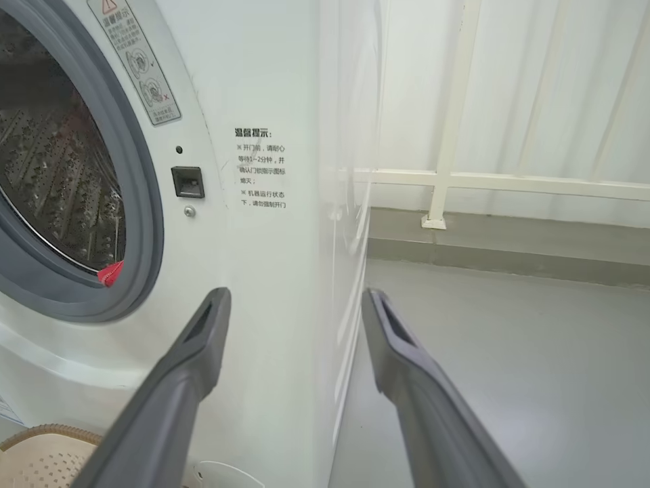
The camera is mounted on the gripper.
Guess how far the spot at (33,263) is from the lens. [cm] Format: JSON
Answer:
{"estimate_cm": 36.2}
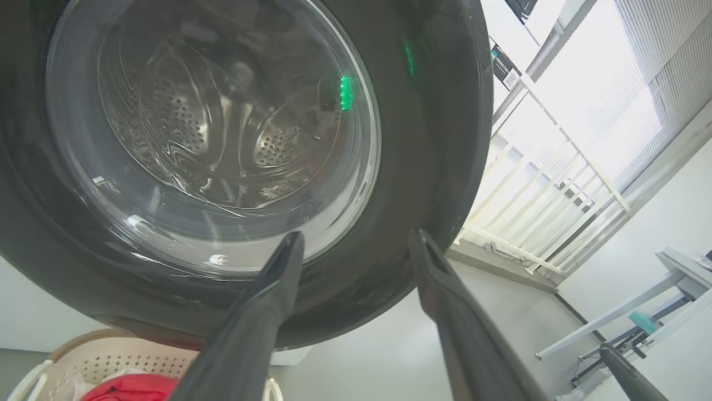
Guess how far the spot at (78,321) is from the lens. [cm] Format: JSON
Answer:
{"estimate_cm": 35.6}
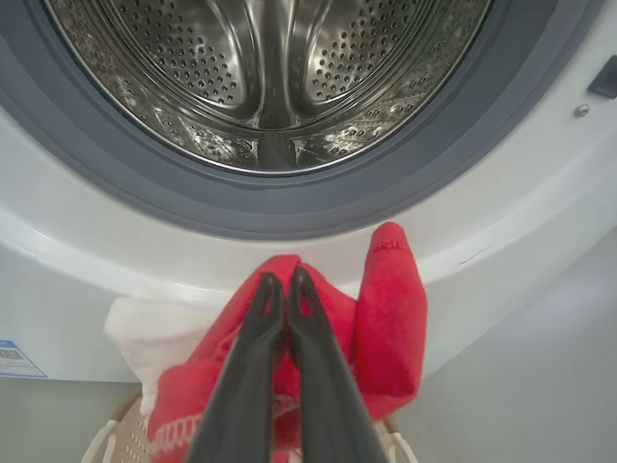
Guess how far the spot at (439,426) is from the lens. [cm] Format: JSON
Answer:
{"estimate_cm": 47.4}
